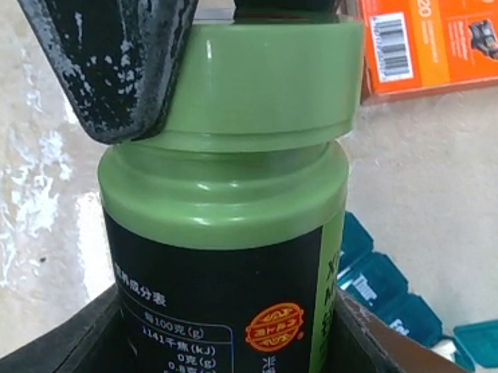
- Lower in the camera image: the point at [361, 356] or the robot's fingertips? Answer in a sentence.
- In the camera image, the point at [361, 356] appears lower than the robot's fingertips.
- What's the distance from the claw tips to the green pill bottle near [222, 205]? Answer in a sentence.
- The green pill bottle near [222, 205] is located 6.4 centimetres from the end effector's fingertips.
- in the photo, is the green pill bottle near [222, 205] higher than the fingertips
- Yes.
